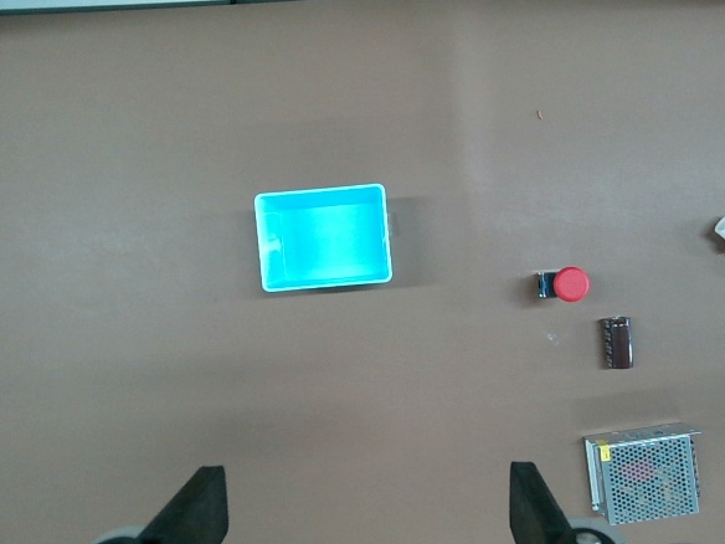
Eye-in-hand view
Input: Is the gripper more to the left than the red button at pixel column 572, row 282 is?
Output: Yes.
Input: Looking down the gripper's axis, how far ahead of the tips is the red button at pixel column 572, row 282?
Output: 0.374 metres.
